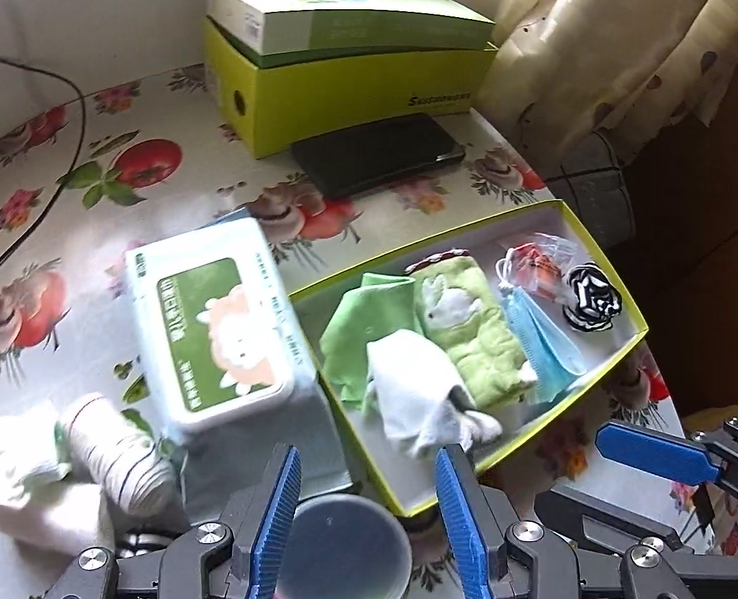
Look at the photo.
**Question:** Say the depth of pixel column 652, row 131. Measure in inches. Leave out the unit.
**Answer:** 26.3

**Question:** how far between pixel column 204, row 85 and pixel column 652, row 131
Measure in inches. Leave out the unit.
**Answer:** 33.5

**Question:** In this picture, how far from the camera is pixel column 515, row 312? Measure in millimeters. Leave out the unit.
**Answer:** 286

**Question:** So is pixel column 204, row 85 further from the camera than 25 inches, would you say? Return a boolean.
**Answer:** False

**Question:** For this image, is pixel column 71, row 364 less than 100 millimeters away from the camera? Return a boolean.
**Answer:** False

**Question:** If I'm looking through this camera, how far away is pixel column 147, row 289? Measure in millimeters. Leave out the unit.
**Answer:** 203

